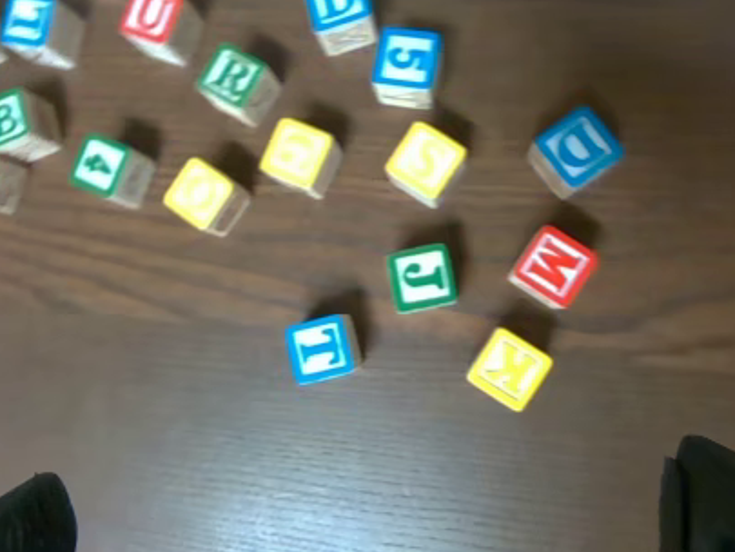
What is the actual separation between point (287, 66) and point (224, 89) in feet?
0.15

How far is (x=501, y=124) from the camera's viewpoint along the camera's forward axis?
12.68 inches

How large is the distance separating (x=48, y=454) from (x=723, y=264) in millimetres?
393

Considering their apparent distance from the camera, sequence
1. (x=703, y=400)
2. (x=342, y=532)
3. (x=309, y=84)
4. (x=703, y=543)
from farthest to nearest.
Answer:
(x=309, y=84), (x=342, y=532), (x=703, y=400), (x=703, y=543)

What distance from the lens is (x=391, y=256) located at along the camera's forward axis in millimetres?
295

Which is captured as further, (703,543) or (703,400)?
(703,400)

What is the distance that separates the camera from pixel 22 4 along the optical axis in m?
0.34

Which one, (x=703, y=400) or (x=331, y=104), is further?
(x=331, y=104)

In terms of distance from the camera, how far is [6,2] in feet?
1.23

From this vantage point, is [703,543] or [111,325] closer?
[703,543]

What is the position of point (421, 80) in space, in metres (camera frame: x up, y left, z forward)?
(0.098, -0.027, 0.300)

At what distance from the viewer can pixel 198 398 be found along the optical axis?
1.102ft

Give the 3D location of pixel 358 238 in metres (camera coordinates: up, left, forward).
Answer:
(0.020, 0.005, 0.329)

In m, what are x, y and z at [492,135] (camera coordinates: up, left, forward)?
(0.076, -0.068, 0.322)

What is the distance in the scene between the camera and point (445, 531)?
310 millimetres

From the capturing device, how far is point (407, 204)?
32.6 cm

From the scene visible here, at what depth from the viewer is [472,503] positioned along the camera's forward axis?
309mm

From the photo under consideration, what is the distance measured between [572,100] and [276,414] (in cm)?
23.5

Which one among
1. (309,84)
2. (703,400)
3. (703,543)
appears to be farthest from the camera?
(309,84)

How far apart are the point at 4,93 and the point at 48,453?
21.4cm

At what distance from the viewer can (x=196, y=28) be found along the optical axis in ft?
1.14

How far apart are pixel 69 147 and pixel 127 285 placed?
0.10 metres

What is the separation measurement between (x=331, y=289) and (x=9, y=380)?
0.690 ft
